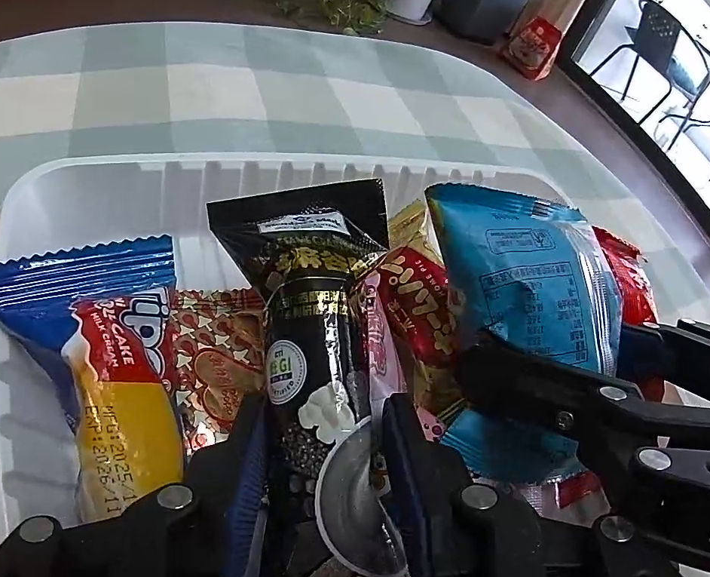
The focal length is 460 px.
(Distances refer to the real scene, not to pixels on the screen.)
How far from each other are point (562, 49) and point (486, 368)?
9.115 feet

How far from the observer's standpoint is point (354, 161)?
0.675ft

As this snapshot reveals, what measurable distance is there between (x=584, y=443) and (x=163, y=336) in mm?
119

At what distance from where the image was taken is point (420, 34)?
69.84 inches

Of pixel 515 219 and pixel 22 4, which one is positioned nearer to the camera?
pixel 515 219

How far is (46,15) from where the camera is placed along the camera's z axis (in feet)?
3.624

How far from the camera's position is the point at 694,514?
6.7 centimetres

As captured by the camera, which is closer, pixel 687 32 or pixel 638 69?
pixel 687 32

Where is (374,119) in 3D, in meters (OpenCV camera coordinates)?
(0.014, -0.112, 0.296)

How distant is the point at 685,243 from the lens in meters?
1.622

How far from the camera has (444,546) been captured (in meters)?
0.068

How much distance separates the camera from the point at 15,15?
106.3 cm

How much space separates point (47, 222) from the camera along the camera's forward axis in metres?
0.150

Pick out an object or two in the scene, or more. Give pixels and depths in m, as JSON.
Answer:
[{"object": "black packet", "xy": [310, 290], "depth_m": 0.127}, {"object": "white ribbed tray", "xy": [76, 173], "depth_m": 0.152}, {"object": "light-blue packet", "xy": [521, 275], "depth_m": 0.137}, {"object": "blue-and-yellow roll cake packet", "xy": [114, 388], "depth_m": 0.105}]

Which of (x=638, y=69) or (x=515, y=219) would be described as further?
(x=638, y=69)

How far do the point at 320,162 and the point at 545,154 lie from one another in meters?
0.257

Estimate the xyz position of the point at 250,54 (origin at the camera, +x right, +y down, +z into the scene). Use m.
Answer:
(-0.070, -0.162, 0.289)

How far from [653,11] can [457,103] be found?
2.556 metres
